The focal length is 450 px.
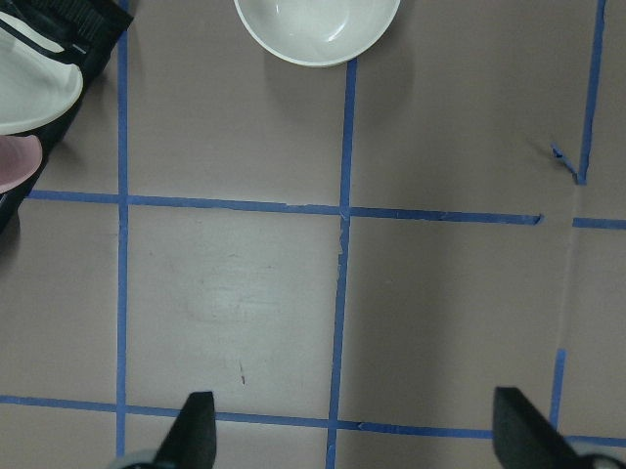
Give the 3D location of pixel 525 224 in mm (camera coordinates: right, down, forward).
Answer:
(219, -13, 473)

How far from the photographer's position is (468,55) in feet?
1.50

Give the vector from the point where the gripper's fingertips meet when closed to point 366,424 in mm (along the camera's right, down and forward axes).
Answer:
(44, 153, 347)

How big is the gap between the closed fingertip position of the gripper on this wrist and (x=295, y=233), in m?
0.33

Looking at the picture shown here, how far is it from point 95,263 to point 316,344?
10.22 inches

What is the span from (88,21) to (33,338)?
35.0cm

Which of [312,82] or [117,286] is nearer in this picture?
[312,82]

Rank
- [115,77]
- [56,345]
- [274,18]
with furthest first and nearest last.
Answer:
1. [56,345]
2. [115,77]
3. [274,18]

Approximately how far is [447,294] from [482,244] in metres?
0.06

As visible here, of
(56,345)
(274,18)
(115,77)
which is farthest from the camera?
(56,345)

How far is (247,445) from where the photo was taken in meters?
0.52

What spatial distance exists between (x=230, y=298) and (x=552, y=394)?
1.201 feet

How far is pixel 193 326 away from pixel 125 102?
0.829 ft

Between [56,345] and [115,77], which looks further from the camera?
[56,345]

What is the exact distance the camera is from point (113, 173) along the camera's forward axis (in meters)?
0.49

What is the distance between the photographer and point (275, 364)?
50.4 centimetres

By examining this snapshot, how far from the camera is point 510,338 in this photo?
48.8 centimetres

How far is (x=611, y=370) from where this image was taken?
487 millimetres

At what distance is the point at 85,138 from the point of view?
48.6 centimetres

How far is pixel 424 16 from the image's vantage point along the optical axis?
1.498 feet

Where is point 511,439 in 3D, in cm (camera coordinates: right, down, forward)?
(5.7, 5.9, 13.1)

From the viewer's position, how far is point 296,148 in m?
0.48

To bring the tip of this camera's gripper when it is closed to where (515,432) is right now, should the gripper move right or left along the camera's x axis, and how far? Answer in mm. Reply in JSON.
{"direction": "right", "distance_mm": 44}

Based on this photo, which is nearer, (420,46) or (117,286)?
(420,46)

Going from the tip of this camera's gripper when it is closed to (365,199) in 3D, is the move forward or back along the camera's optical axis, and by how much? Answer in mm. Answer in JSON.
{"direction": "forward", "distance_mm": 319}

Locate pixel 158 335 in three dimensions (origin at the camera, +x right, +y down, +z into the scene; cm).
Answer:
(-17.5, 11.1, 50.6)

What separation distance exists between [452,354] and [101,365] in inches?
15.44
